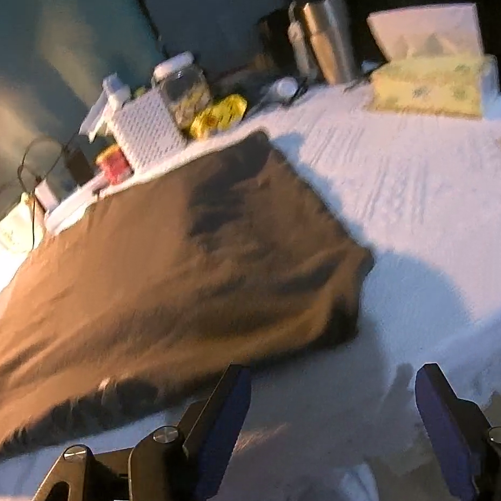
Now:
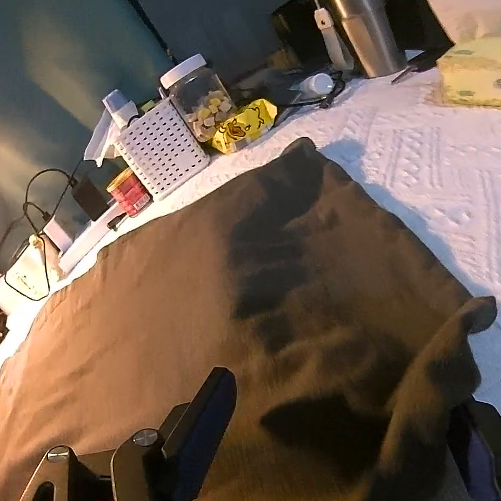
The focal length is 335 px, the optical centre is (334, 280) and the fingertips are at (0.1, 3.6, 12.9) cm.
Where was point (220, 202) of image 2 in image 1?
[187, 175]
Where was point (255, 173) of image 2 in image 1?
[218, 154]
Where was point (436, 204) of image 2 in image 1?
[341, 177]
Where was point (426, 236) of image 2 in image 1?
[326, 197]
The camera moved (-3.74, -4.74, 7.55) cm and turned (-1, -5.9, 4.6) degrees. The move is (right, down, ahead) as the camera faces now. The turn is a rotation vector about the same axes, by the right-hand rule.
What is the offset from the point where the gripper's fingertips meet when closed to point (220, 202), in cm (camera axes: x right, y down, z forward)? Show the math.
Match in image 1: (187, 175)
Lens distortion: too large to triangulate
Estimated depth ≈ 25.3 cm
Right of the camera ≈ -9.1 cm
Down from the camera ≈ -6.2 cm
From the fingertips = (right, down, depth) − fingertips = (-9.1, -6.2, 25.3) − (0.1, 3.6, 12.9) = (-9.2, -9.8, 12.4) cm
Would the fingertips close on that exact spot? no
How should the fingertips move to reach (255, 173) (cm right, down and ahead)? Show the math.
Match in image 1: (218, 154)
Lens distortion: too large to triangulate
Estimated depth ≈ 26.8 cm
Right of the camera ≈ -6.6 cm
Down from the camera ≈ -9.0 cm
From the fingertips = (right, down, depth) − fingertips = (-6.6, -9.0, 26.8) − (0.1, 3.6, 12.9) = (-6.7, -12.6, 13.9) cm
Would the fingertips close on that exact spot? no
